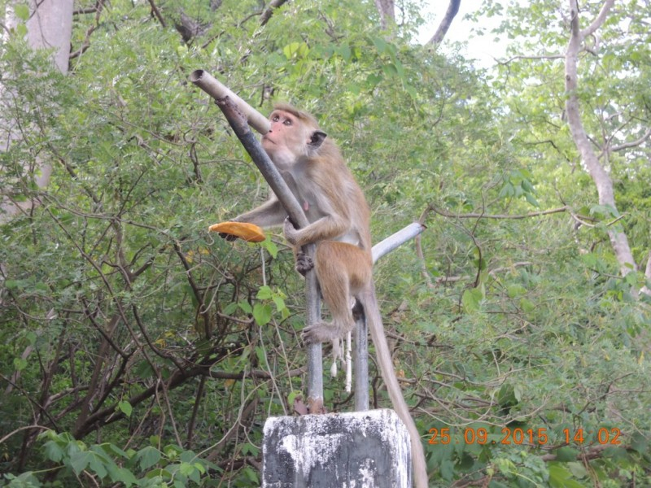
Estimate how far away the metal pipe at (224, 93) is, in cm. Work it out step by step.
Opposite edges: (192, 72), (269, 129)
Real span ≈ 27.7 cm
Span in pixels = sqrt((269 - 192)^2 + (129 - 72)^2) = 96 px
Focal length ≈ 790 px
Depth = focal length * real span / span in pixels = 790 * 27.7 / 96 = 227.9 cm
